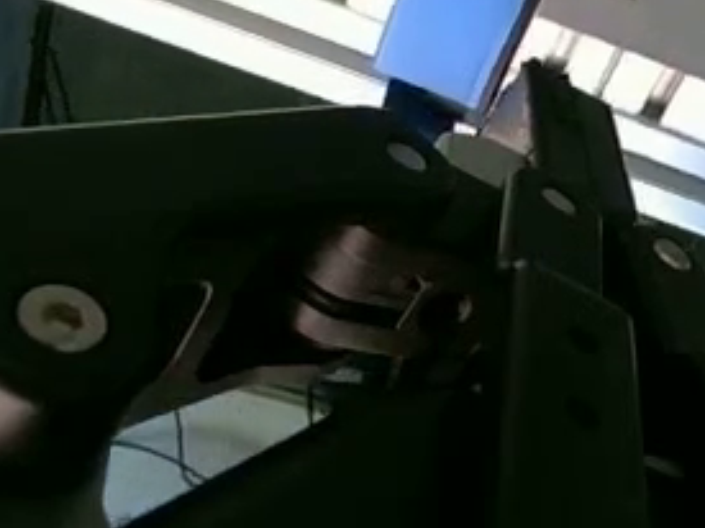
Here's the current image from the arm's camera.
**Question:** For this image, is the camera closer to the surface at x=447, y=29 or not, when compared with the surface at x=672, y=188? Return JSON.
**Answer:** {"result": true}

**Question:** Find the depth of the surface at x=347, y=185. Measure in m. Return JSON.
**Answer:** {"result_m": 0.107}

**Question:** what depth is the surface at x=34, y=408 at
Measure in m. Return JSON.
**Answer:** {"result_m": 0.073}

